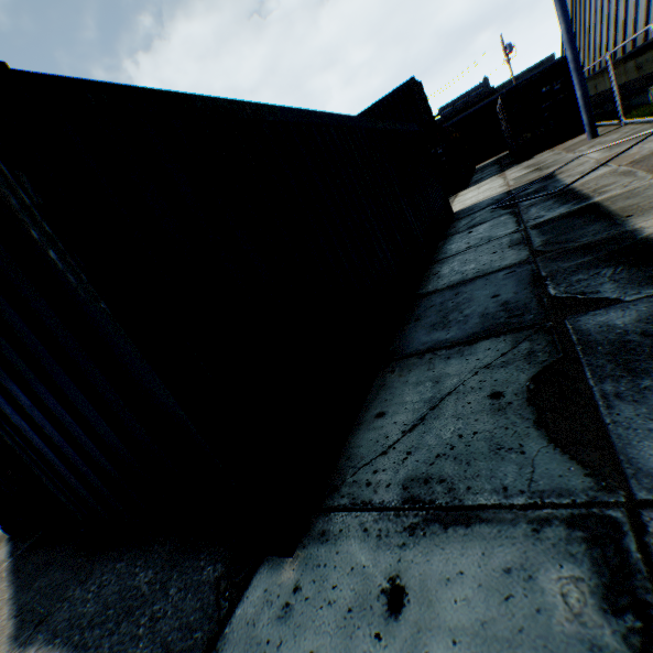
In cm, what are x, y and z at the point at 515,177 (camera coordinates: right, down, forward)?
(675, -527, 1244)

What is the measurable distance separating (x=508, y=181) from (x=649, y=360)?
12.5m

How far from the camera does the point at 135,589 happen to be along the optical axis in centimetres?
267

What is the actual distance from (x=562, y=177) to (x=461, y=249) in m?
4.08

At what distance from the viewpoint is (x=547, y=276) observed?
4072 millimetres

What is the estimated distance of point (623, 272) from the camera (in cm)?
336

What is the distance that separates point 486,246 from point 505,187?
6.58 m

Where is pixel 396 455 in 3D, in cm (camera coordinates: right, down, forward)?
(53, 96, 260)

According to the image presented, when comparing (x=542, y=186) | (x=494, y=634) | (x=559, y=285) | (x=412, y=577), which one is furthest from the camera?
(x=542, y=186)

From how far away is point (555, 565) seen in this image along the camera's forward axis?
1.49 m

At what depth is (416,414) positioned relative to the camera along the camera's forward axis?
9.61 feet

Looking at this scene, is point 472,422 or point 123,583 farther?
point 123,583

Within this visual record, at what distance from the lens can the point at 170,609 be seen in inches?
91.8

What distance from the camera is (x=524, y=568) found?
153 cm

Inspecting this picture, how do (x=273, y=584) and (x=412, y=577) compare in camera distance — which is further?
(x=273, y=584)

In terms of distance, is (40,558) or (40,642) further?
(40,558)

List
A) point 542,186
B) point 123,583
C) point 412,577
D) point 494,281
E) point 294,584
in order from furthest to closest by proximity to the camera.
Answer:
point 542,186, point 494,281, point 123,583, point 294,584, point 412,577

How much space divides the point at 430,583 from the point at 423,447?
96 cm

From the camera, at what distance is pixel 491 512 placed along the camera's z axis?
6.05 ft

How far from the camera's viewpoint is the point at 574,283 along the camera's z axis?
3.63m

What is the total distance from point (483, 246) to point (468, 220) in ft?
11.0

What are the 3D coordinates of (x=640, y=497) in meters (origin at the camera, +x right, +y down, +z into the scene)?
(1.44, 0.78, 1.56)

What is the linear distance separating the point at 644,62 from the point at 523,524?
2138cm
